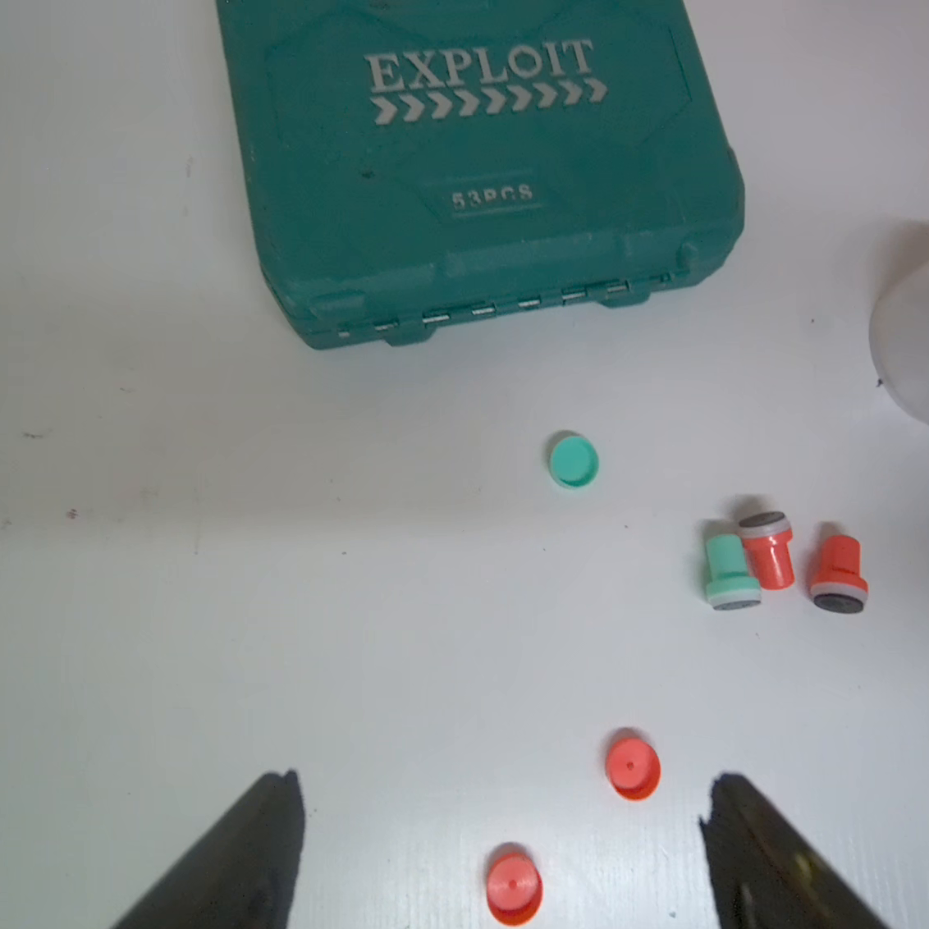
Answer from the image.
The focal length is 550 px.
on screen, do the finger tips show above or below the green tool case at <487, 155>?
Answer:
Below
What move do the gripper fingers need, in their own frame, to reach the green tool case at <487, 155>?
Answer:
Left: 0.008 m / up: 0.104 m / forward: 0.242 m
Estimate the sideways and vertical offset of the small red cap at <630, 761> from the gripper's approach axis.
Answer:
Right: 0.063 m / down: 0.148 m
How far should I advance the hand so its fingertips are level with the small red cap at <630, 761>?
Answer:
About 0.126 m
